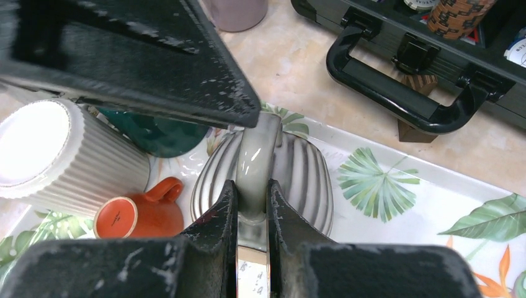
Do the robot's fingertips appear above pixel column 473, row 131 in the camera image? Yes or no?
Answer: No
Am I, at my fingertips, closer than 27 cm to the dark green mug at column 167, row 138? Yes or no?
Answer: Yes
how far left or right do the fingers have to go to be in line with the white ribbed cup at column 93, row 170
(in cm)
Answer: 13.1 cm to the left
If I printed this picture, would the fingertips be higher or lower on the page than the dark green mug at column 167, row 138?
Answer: Lower
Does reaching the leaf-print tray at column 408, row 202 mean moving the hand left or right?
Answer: Right
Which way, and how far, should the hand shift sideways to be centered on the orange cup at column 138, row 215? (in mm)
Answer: 93 mm to the left
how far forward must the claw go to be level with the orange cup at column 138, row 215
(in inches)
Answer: About 0.6 in
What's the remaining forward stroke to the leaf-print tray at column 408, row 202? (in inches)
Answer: About 1.5 in
